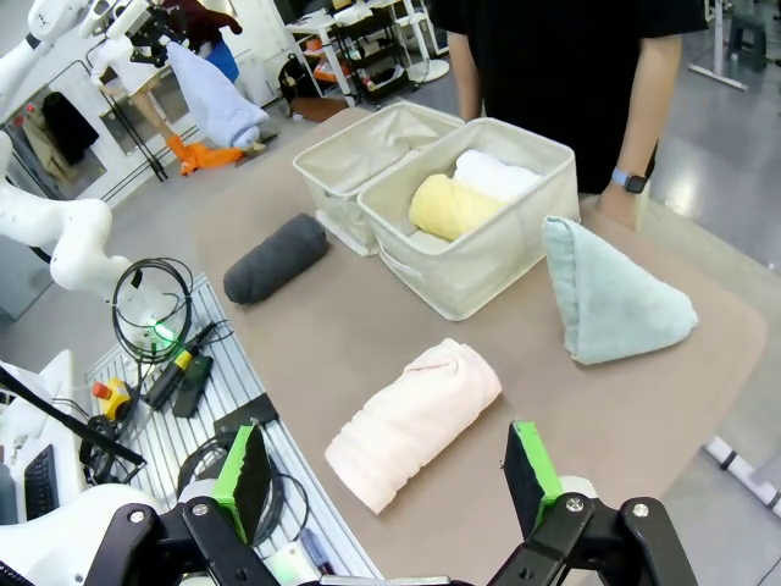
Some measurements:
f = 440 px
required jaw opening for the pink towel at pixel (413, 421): 10 cm
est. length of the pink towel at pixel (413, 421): 21 cm
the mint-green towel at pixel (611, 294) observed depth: 45 cm
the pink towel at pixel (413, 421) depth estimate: 47 cm
